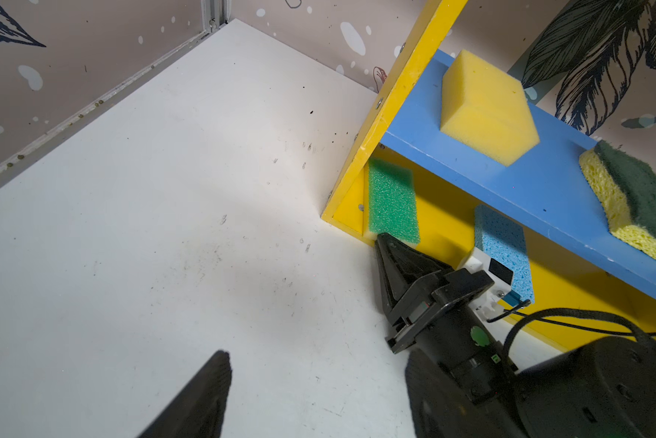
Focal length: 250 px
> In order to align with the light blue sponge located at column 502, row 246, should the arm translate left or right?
Right
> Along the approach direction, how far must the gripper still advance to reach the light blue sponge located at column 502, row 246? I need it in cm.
23.2cm
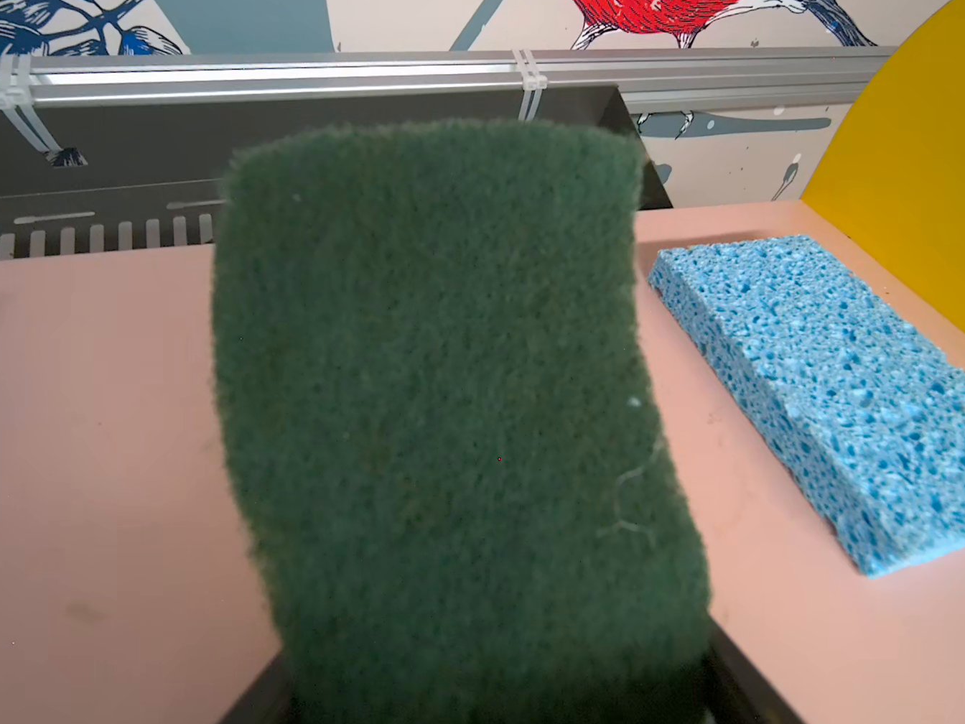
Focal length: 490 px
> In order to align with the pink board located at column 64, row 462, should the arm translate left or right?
Left
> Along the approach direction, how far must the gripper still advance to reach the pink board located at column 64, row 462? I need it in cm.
3.7cm
